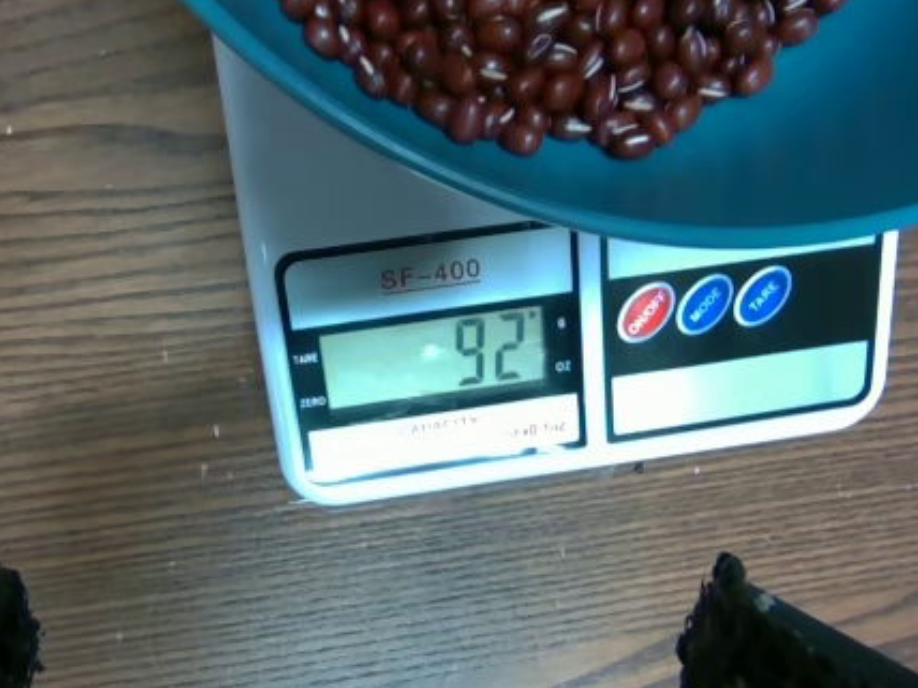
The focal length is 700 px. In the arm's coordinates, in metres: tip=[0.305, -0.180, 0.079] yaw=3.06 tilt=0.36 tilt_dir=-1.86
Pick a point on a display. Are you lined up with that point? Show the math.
Display: pixel (455, 354)
Where the gripper would land: (348, 476)
Error right in the picture ≈ 0.025 m
Error up in the picture ≈ 0.030 m
Picture right, in the arm's axes = (cos(yaw), sin(yaw)) = (cos(3.06), sin(3.06)) = (-0.997, 0.082)
Picture up, in the arm's axes = (-sin(yaw), cos(yaw)) = (-0.082, -0.997)
Move = error right * picture right + error up * picture up = 0.025 * (-0.997, 0.082) + 0.030 * (-0.082, -0.997) = (-0.027, -0.028) m
Target = tip + move = (0.305, -0.180) + (-0.027, -0.028) = (0.278, -0.208) m
Length of the move = sqrt((-0.027)^2 + (-0.028)^2) = 0.039 m
Lined up (within 0.02 m)? 0.039 >= 0.02, so no
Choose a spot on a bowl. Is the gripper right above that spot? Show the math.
Bowl: pixel (899, 129)
Where the gripper would land: (348, 476)
Error right in the picture ≈ 0.078 m
Error up in the picture ≈ 0.069 m
Picture right, in the arm's axes = (cos(yaw), sin(yaw)) = (cos(3.06), sin(3.06)) = (-0.997, 0.082)
Picture up, in the arm's axes = (-sin(yaw), cos(yaw)) = (-0.082, -0.997)
Move = error right * picture right + error up * picture up = 0.078 * (-0.997, 0.082) + 0.069 * (-0.082, -0.997) = (-0.083, -0.062) m
Target = tip + move = (0.305, -0.180) + (-0.083, -0.062) = (0.222, -0.242) m
Length of the move = sqrt((-0.083)^2 + (-0.062)^2) = 0.104 m
Lined up (within 0.02 m)? 0.104 >= 0.02, so no
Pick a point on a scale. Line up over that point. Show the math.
Scale: pixel (498, 346)
Where the gripper would land: (348, 476)
Error right in the picture ≈ 0.035 m
Error up in the picture ≈ 0.032 m
Picture right, in the arm's axes = (cos(yaw), sin(yaw)) = (cos(3.06), sin(3.06)) = (-0.997, 0.082)
Picture up, in the arm's axes = (-sin(yaw), cos(yaw)) = (-0.082, -0.997)
Move = error right * picture right + error up * picture up = 0.035 * (-0.997, 0.082) + 0.032 * (-0.082, -0.997) = (-0.038, -0.029) m
Target = tip + move = (0.305, -0.180) + (-0.038, -0.029) = (0.267, -0.209) m
Length of the move = sqrt((-0.038)^2 + (-0.029)^2) = 0.048 m
Lined up before moving (within 0.02 m)? 0.048 >= 0.02, so no
